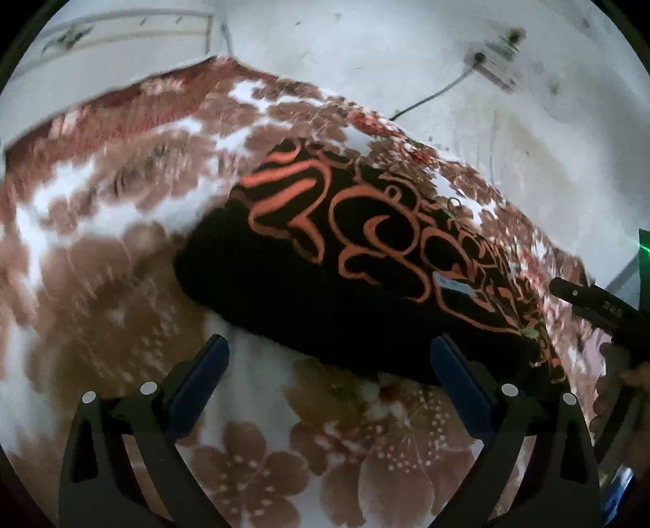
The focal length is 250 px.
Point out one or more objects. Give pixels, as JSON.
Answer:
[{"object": "wall socket", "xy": [492, 67]}]

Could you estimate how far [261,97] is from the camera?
521 mm

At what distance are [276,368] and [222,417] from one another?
5.6 centimetres

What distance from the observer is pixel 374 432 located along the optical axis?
0.16m

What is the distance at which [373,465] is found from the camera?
144 mm

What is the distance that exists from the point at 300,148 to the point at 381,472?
0.35 metres

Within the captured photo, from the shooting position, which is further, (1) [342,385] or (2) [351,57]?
(2) [351,57]

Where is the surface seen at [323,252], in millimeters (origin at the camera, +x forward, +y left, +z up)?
(229, 5, 15)

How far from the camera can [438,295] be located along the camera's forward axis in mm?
207

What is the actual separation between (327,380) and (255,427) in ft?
0.22

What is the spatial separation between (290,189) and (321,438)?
0.23m

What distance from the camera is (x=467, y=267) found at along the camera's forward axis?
262 millimetres

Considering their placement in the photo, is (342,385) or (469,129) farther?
(469,129)

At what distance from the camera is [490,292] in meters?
0.27

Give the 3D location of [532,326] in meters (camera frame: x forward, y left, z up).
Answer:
(0.258, -0.287, -0.081)

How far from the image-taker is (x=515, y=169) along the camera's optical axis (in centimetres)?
62.9

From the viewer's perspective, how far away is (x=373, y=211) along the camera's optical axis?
27.0 cm

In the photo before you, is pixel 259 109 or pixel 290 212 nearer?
pixel 290 212
